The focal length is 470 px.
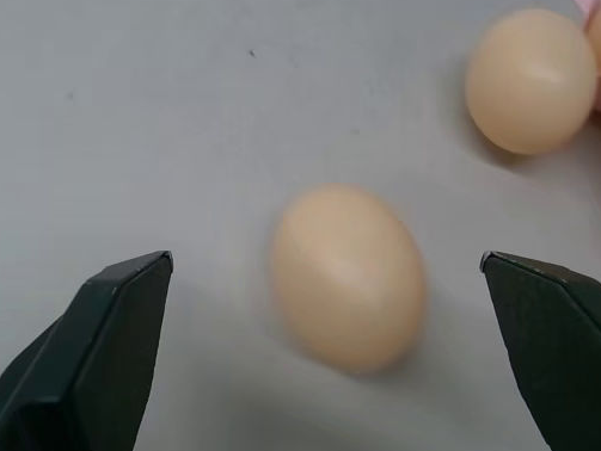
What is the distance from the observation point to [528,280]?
8.7 cm

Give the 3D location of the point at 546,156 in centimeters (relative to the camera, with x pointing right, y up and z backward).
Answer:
(8.4, 2.4, -16.5)

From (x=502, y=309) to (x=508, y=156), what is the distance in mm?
84

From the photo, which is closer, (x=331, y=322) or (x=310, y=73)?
(x=331, y=322)

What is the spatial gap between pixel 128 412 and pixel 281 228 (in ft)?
0.200

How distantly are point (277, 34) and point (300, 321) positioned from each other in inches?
4.59

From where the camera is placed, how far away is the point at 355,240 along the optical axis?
0.112 metres

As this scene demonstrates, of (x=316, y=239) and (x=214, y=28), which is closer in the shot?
(x=316, y=239)

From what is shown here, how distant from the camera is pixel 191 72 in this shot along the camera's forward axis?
168 mm

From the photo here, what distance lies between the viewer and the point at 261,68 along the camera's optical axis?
17.2 cm

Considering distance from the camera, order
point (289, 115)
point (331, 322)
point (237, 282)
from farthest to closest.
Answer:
point (289, 115), point (237, 282), point (331, 322)

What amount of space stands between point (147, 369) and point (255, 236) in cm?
6.2

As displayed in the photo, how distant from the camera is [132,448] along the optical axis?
7.3cm

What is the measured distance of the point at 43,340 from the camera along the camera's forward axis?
6.5 cm

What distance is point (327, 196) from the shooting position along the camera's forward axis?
122mm

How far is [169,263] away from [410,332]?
0.190ft

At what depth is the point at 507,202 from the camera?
0.507 feet

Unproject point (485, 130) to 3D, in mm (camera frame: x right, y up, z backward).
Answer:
(61, 31, -159)

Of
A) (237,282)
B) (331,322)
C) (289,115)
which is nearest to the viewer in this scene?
(331,322)

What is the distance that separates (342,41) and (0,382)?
162 mm

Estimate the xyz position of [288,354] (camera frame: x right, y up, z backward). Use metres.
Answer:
(-0.003, -0.034, -0.123)

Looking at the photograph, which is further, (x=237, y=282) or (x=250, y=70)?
(x=250, y=70)

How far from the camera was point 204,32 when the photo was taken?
177 mm
